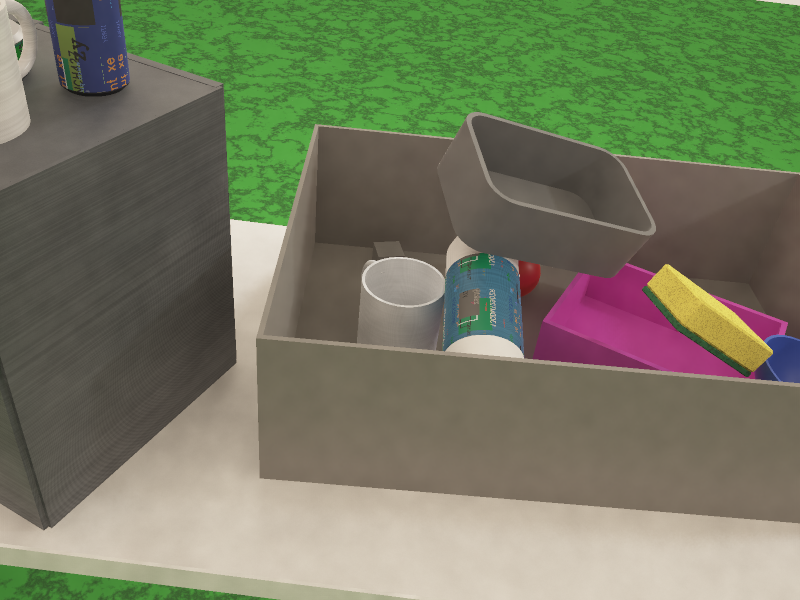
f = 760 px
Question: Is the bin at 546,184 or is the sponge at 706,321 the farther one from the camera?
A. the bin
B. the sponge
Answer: A

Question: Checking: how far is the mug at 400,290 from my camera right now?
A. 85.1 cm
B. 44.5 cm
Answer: A

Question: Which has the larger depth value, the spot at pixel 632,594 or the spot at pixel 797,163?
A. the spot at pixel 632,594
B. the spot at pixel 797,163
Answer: B

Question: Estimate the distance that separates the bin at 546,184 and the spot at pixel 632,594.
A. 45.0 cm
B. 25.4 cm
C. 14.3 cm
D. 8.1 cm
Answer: A

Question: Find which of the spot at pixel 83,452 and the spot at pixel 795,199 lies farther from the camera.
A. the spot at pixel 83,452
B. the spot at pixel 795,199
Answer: B

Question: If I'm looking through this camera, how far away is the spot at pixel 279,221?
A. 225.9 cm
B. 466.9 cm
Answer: A

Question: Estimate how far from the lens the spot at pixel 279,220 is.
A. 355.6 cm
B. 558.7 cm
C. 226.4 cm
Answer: C

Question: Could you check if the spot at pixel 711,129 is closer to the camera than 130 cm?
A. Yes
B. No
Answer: B

